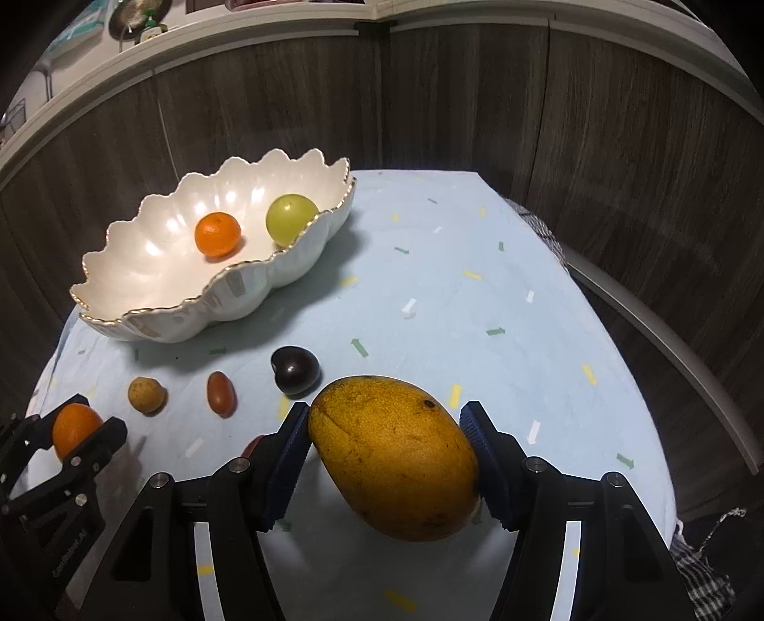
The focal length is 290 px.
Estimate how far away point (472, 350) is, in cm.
17.8
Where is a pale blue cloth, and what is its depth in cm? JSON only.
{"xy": [333, 568], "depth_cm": 9.8}
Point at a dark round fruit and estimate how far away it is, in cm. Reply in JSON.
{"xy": [295, 367], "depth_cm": 15.2}
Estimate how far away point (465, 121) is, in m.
0.376
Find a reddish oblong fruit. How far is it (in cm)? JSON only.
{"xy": [221, 397], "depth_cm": 14.6}
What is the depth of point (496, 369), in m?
0.168
